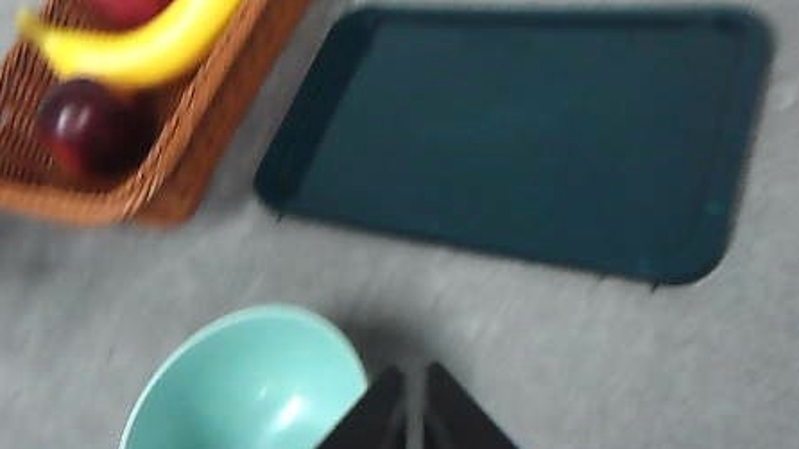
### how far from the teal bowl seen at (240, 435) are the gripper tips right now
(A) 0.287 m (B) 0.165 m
A

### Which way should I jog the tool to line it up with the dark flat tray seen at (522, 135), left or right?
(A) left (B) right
B

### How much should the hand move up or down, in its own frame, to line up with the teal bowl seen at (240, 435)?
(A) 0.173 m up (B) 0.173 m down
B

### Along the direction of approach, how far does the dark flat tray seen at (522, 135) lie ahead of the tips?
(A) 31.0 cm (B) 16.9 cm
A

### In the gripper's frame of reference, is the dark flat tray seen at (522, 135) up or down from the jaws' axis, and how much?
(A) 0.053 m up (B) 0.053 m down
B

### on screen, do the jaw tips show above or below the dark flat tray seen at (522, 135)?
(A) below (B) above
A

